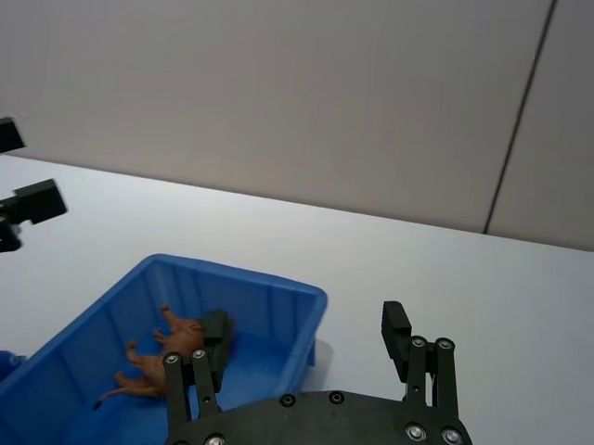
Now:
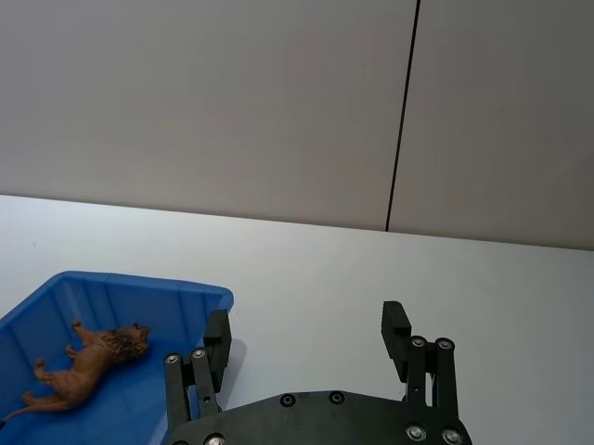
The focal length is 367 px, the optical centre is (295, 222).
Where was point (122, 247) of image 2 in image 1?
[204, 231]
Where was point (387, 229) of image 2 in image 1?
[485, 231]
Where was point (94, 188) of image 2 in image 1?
[178, 169]
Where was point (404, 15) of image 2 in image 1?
out of view
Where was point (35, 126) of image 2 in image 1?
[129, 106]
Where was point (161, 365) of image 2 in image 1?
[245, 361]
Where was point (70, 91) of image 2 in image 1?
[163, 71]
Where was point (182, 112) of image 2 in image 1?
[271, 94]
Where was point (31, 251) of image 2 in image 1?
[121, 228]
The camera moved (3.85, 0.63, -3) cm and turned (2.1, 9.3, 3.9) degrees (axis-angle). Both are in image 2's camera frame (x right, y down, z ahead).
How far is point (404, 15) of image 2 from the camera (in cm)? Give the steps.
Same point in image 1: out of view, so can't triangulate
Depth: about 43.4 cm
